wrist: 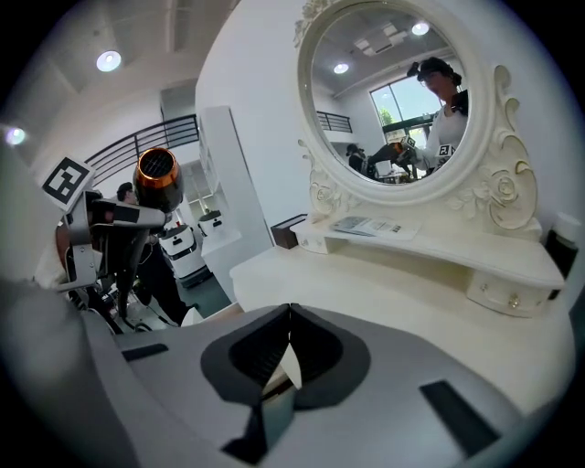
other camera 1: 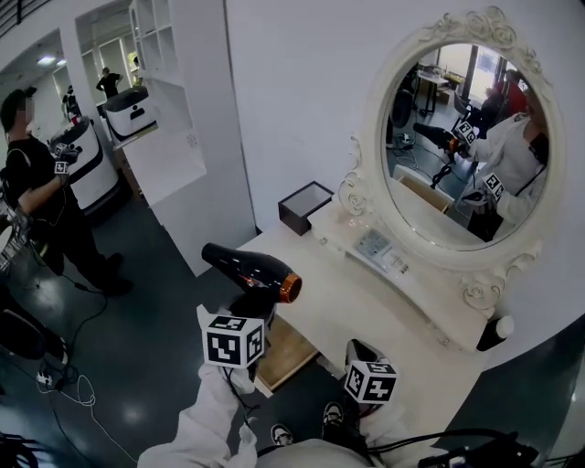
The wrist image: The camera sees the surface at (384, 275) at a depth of 28 centimetres.
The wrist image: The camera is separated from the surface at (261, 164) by 84 centimetres.
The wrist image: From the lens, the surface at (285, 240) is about 58 centimetres away.
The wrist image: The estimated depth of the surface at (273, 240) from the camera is 124 centimetres.
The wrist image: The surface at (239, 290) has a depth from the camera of 42 centimetres.
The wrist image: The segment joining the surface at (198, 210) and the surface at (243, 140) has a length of 287 centimetres.
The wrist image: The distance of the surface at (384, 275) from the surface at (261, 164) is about 89 centimetres.
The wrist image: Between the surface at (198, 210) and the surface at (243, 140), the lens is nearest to the surface at (243, 140).
